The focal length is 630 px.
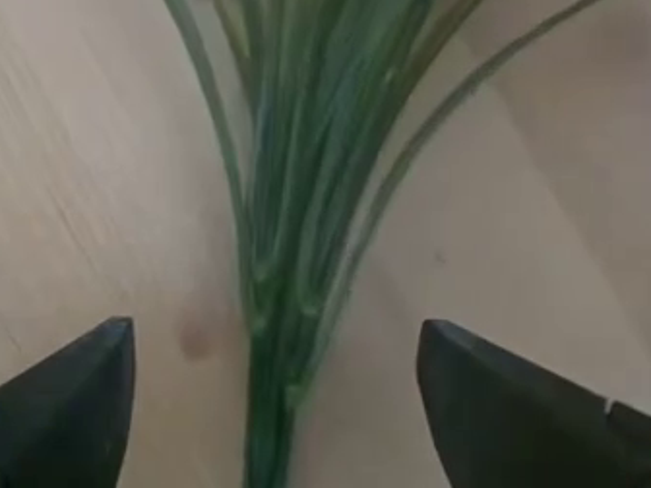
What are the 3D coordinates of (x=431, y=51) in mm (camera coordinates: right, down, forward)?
(24, -45, 152)

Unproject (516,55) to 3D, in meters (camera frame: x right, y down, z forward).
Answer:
(0.044, -0.045, 0.157)

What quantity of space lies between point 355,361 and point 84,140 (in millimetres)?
76

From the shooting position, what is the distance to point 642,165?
161 mm

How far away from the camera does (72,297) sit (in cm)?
12.5

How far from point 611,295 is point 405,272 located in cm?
4.9

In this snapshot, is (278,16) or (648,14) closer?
(278,16)

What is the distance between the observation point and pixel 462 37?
0.506 ft

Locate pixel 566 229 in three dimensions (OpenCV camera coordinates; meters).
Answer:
(0.054, -0.003, 0.154)

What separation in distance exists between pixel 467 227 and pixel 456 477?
0.213 ft

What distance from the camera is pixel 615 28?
165mm

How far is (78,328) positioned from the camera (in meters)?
0.124

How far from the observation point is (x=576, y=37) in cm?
16.2

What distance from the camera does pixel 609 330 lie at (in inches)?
6.02

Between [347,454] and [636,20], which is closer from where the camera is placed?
[347,454]

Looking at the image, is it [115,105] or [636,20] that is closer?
[115,105]

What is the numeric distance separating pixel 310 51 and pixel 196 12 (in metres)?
0.027

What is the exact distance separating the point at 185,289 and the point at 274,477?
0.043 metres

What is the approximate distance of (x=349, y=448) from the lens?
0.443 feet

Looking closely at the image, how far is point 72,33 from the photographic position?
0.432 ft

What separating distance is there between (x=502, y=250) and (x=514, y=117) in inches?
1.25
